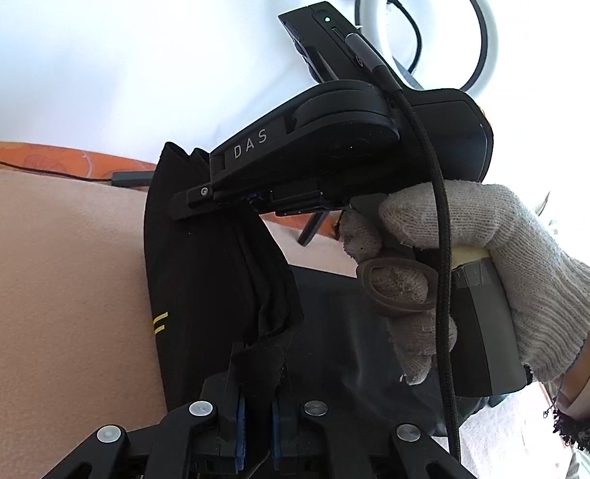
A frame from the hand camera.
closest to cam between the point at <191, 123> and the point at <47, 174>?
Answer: the point at <47, 174>
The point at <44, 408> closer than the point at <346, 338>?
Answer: yep
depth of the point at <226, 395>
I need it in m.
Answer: around 0.081m
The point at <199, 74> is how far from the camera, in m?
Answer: around 0.339m
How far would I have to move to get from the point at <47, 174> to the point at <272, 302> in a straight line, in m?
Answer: around 0.320m
